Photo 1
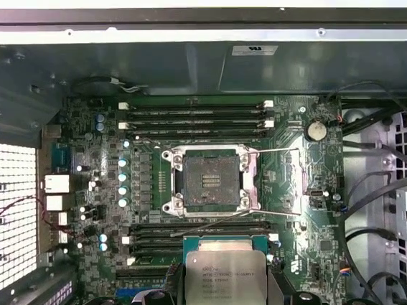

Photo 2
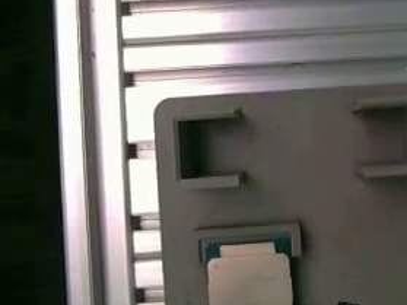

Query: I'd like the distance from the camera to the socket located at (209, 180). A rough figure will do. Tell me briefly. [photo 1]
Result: About 30 cm from the camera.
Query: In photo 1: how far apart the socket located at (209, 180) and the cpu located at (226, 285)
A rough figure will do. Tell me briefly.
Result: Close to 16 cm.
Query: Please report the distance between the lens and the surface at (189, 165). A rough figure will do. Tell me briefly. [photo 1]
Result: Around 30 cm.
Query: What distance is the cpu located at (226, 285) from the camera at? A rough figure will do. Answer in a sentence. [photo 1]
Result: That's 15 cm.
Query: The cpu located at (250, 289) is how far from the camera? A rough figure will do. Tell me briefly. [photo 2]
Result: 30 cm or so.
